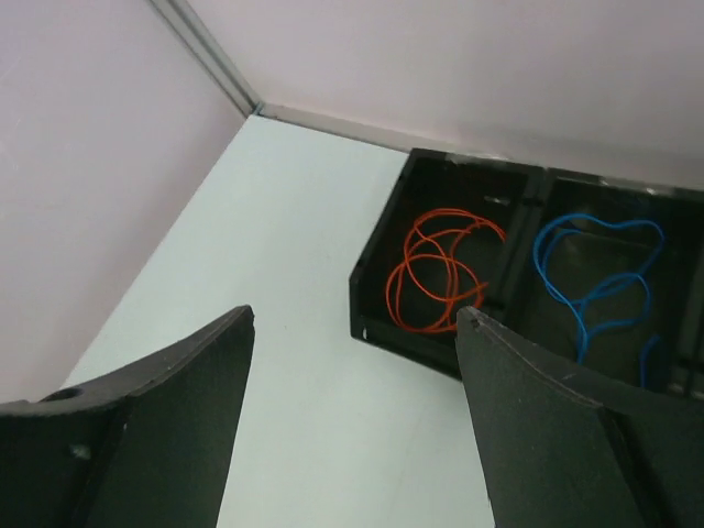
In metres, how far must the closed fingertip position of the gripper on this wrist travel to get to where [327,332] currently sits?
0.30

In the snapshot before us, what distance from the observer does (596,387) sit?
7.8 cm

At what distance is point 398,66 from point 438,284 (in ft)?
0.72

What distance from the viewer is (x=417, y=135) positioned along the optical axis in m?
0.52

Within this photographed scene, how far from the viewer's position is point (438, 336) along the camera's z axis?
0.39 metres

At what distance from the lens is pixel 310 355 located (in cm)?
43.8

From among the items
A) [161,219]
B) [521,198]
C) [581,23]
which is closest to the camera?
[581,23]

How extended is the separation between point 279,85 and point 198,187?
0.20 metres

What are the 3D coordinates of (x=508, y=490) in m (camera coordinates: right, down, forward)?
(0.035, 0.052, 0.100)

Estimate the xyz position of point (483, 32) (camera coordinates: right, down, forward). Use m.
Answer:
(0.100, -0.186, 0.338)

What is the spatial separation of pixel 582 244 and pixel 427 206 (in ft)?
0.48

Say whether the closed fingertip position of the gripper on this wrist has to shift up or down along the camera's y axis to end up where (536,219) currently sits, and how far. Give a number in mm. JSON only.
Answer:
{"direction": "up", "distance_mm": 53}

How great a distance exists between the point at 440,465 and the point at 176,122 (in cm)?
54.3

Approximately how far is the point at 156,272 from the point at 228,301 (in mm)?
136

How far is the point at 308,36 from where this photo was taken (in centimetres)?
46.1

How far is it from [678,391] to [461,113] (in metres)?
0.31

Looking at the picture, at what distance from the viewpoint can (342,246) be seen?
0.48m

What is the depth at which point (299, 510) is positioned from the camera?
1.240 ft

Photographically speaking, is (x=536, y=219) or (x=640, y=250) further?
(x=640, y=250)

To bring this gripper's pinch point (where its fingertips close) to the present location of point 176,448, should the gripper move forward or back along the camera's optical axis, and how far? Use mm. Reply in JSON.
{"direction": "back", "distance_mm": 62}

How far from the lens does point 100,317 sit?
0.61 m

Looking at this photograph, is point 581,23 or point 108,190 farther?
point 108,190

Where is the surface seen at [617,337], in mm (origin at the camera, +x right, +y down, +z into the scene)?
(208, 56, 340)

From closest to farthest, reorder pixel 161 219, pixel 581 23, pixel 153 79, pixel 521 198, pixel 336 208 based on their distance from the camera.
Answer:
pixel 581 23 → pixel 521 198 → pixel 336 208 → pixel 153 79 → pixel 161 219

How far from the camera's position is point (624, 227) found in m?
0.35

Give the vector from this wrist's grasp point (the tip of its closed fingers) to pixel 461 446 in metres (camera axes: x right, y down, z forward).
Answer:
(0.088, 0.132, 0.205)

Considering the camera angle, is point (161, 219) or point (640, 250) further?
point (161, 219)
